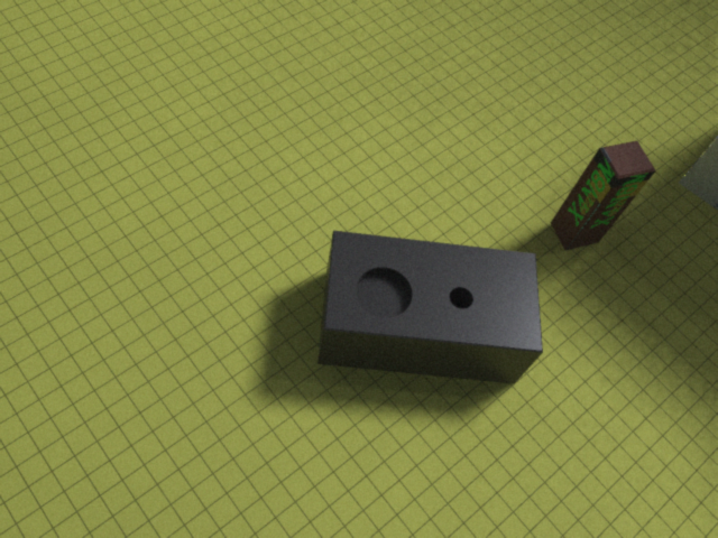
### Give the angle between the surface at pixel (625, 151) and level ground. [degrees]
0°.

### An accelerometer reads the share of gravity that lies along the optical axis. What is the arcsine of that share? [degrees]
60°.

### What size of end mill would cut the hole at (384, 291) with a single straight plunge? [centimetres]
2 cm.

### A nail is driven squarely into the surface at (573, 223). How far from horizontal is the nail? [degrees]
0°.

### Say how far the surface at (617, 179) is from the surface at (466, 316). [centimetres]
8 cm.

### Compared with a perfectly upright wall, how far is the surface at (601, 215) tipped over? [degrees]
0°.

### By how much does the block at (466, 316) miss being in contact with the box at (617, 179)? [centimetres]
3 cm.

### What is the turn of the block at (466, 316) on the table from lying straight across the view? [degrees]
3°.

